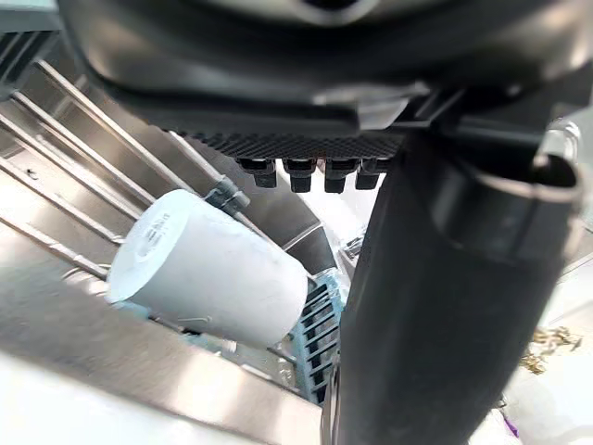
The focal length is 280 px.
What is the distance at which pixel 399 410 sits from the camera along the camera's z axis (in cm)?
6.3

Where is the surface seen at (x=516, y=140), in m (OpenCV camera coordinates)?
(0.033, -0.015, 0.044)

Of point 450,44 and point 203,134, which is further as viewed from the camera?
point 203,134

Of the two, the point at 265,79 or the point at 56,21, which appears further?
the point at 56,21

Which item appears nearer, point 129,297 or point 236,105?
point 236,105

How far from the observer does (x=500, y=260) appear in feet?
0.14

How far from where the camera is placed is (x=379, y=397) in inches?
2.55

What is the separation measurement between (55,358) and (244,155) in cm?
9.5

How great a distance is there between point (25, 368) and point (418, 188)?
0.403 feet

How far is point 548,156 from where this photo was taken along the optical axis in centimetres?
4.5

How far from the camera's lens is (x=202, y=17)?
1.50 inches

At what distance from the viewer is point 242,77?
44mm

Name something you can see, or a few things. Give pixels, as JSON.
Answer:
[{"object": "cup", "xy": [208, 279]}]

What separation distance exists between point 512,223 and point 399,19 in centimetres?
3.3

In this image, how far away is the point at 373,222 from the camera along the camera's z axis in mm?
65

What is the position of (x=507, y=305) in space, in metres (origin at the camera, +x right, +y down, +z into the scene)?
(0.033, 0.012, 0.047)

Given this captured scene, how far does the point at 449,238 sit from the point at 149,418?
0.408 ft

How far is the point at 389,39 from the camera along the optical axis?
0.127ft
